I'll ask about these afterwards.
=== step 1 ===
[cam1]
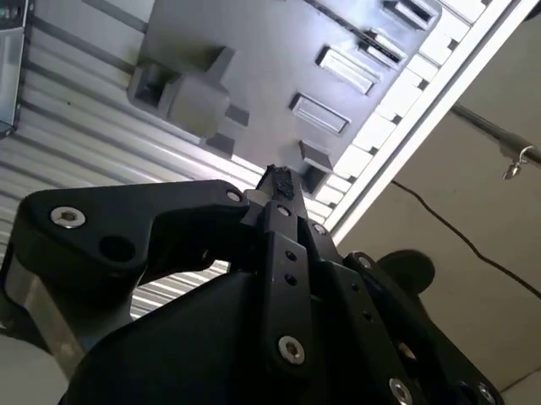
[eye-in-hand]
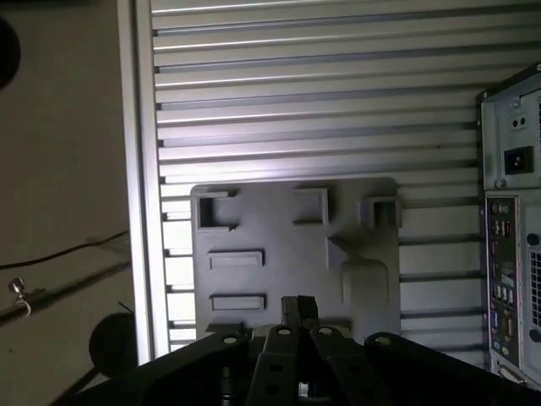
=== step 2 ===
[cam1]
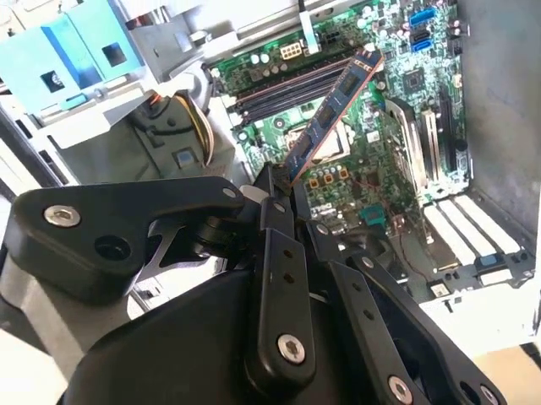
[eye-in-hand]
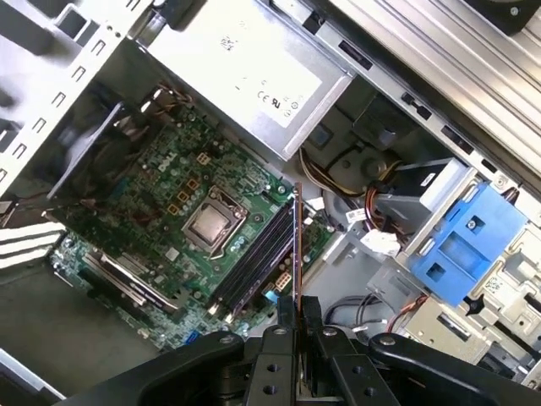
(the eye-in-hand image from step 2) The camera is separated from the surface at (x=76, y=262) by 15.4 in.
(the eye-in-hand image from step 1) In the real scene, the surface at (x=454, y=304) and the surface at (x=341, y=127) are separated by 8.8 in, point to point.
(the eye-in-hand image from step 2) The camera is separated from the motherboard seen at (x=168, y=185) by 15.1 in.
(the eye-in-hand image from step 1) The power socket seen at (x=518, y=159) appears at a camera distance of 12.1 in.
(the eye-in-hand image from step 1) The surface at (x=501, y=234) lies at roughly 12.5 in from the camera.
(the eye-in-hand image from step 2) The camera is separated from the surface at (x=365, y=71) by 9.0 in.
